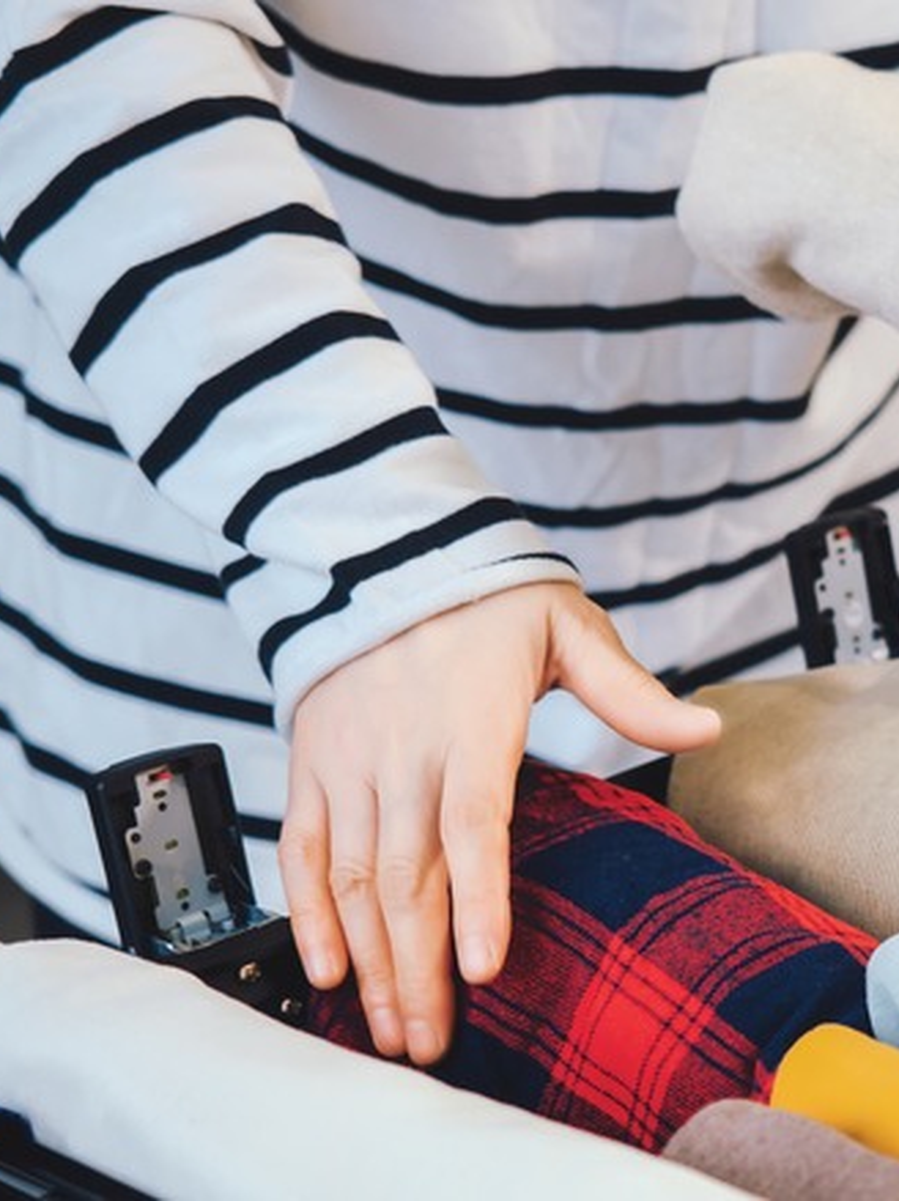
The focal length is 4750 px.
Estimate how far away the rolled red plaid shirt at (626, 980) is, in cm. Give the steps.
Endpoints: (511, 909), (869, 1030)
Physical size ≈ 10.9 cm
Apparent size = √((869 − 511)² + (1030 − 909)²) = 378 px
Distance from the camera = focal length × physical size ÷ apparent size = 4750 × 10.9 ÷ 378 = 137.0 cm
